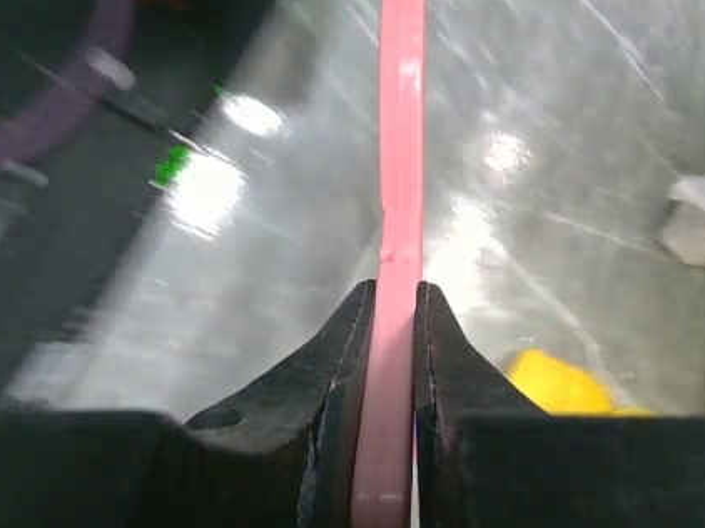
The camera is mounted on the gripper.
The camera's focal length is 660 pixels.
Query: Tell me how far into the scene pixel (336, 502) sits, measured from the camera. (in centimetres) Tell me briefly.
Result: The camera sees pixel (336, 502) at a depth of 8.7 centimetres.
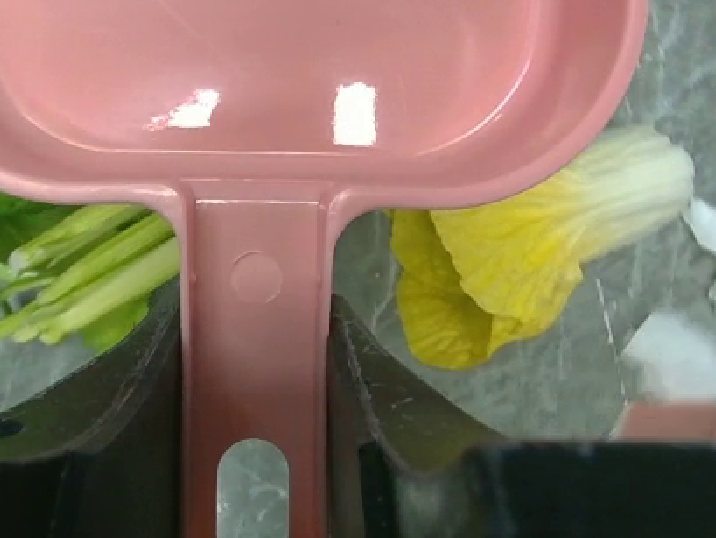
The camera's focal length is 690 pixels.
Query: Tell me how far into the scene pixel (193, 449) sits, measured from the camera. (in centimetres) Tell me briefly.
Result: The camera sees pixel (193, 449) at a depth of 11.9 centimetres.
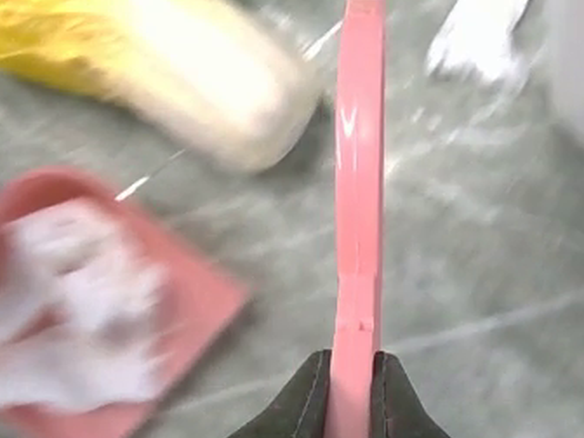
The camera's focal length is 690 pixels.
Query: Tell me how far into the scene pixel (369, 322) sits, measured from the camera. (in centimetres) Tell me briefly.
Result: The camera sees pixel (369, 322) at a depth of 13.9 centimetres.
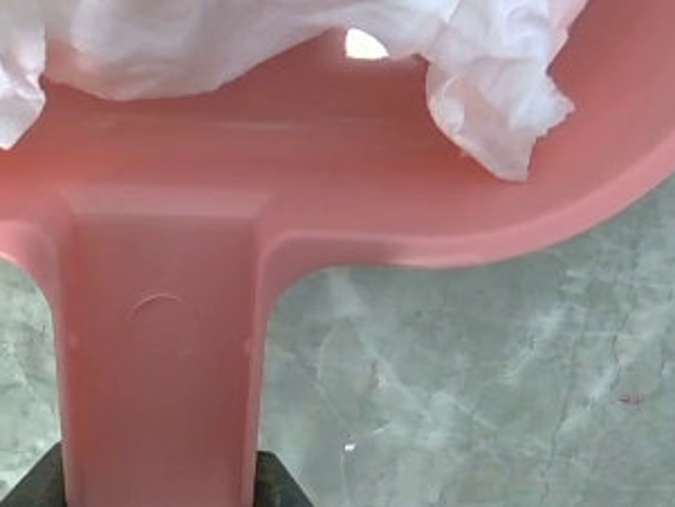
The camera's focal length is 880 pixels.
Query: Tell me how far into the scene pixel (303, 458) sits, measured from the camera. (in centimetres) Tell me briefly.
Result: The camera sees pixel (303, 458) at a depth of 19.8 centimetres.
